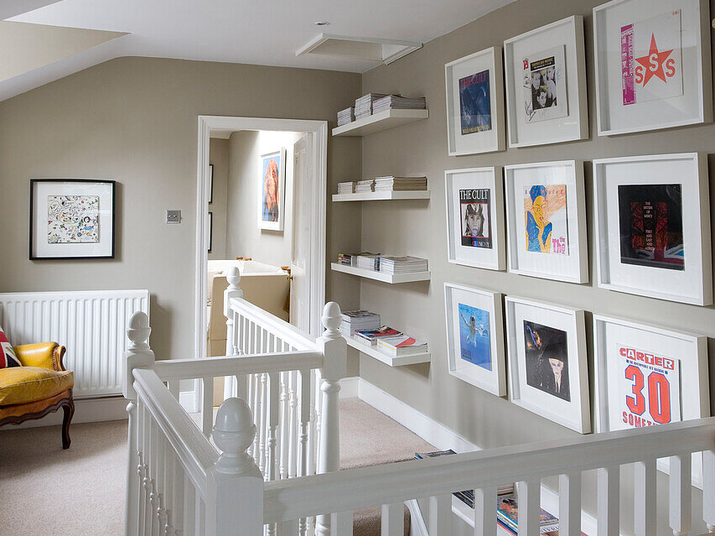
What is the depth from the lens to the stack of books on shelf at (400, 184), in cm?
400.0
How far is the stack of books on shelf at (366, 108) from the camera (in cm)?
433.6
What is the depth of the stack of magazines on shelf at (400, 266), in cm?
399.4
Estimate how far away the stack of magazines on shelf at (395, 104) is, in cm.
400.4
